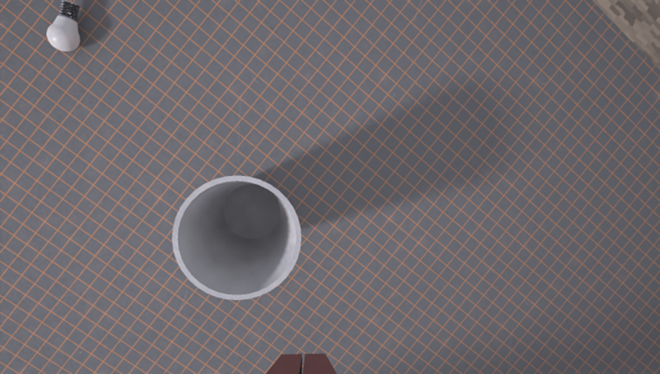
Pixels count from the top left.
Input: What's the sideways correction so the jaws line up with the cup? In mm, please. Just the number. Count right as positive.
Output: -65
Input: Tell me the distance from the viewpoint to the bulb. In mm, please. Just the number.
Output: 278
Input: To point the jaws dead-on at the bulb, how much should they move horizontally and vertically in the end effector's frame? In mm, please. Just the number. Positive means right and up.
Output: -178, 123
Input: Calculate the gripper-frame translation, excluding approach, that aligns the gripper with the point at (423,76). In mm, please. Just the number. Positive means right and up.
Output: 88, 89
